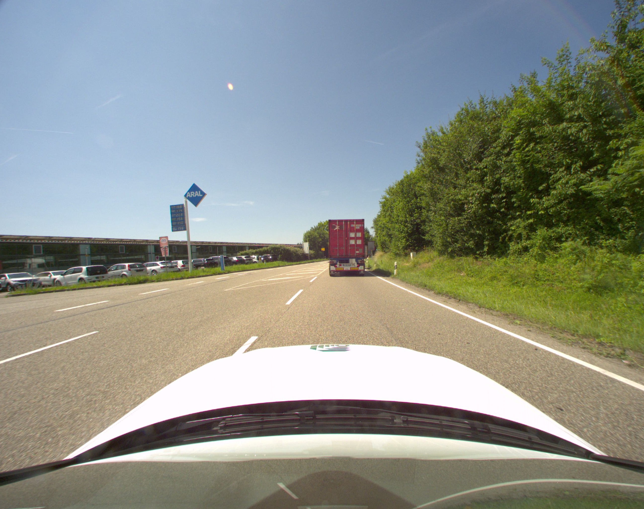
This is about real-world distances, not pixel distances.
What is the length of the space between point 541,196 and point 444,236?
5675mm

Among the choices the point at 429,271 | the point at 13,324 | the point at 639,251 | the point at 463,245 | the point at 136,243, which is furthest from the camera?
the point at 136,243

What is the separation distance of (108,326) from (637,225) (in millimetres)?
14225

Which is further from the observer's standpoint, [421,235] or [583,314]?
[421,235]

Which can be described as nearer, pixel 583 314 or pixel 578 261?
pixel 583 314

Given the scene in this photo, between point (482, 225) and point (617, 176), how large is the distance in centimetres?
583

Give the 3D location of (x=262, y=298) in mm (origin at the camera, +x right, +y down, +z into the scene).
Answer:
(-2305, 1615, 8666)

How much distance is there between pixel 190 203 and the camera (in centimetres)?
2098

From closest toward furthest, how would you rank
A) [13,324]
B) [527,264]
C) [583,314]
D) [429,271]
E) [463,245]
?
[583,314]
[13,324]
[527,264]
[463,245]
[429,271]

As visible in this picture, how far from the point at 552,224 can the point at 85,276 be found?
27.2 m

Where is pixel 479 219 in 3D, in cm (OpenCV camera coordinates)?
(779, -170, 1224)

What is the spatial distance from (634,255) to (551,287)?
1978mm

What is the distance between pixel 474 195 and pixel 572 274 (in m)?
5.52

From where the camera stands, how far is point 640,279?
5.79 m

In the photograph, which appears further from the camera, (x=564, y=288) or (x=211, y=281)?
(x=211, y=281)

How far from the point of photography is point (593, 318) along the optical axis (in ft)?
16.3

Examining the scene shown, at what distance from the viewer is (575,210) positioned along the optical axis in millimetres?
8321

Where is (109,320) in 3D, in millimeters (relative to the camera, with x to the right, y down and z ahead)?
(-5516, 1691, 6117)

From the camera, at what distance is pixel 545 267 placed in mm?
8277

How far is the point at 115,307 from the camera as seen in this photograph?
26.0ft

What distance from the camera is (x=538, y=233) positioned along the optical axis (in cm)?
908

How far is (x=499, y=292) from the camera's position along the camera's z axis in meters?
8.44

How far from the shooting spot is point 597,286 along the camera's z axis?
6.35 metres
